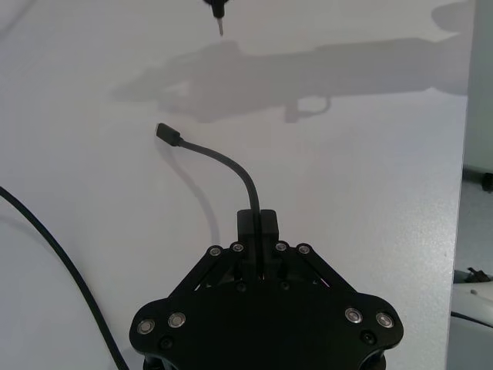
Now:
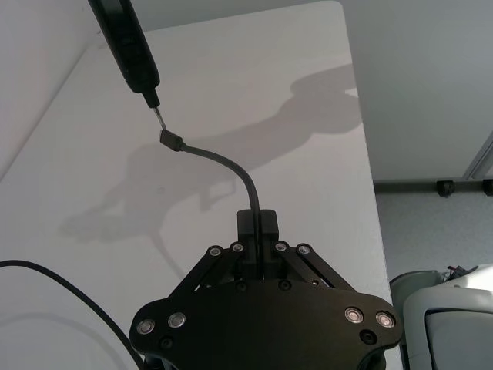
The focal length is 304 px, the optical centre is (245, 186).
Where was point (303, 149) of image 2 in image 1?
[381, 99]
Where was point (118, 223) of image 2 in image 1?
[122, 140]
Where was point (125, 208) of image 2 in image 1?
[135, 124]
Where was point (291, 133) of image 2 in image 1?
[368, 74]
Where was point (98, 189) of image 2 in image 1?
[109, 92]
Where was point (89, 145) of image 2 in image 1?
[109, 35]
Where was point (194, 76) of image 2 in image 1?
out of view
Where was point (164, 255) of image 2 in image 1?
[169, 195]
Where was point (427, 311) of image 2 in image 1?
hidden
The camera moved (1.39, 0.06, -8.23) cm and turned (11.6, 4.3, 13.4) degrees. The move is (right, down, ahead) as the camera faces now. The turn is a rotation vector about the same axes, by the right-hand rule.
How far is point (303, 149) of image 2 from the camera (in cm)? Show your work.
Same point in image 1: (381, 99)
Lens distortion: small
With the camera's turn undone = (381, 99) rotated by (-11.6, -4.3, -13.4) degrees = (334, 140)
Parallax in x = 334 − 303 = 31 px
Pixels from centre = 334 − 245 = 89 px
Depth = (focal length × move right − pixels from centre × move ahead) / parallax = (304 × 1.39 − 89 × (-8.23)) / 31 = (422.56 − (-732.47)) / 31 = 1155.03 / 31 = 37.3 cm
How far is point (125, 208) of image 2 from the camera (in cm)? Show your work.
Same point in image 1: (135, 124)
Lens distortion: small
With the camera's turn undone = (135, 124) rotated by (-11.6, -4.3, -13.4) degrees = (106, 215)
Parallax in x = 106 − 125 = -19 px
Pixels from centre = 106 − 245 = -139 px
Depth = (focal length × move right − pixels from centre × move ahead) / parallax = (304 × 1.39 − (-139) × (-8.23)) / (-19) = (422.56 − 1143.97) / (-19) = -721.41 / (-19) = 38.0 cm
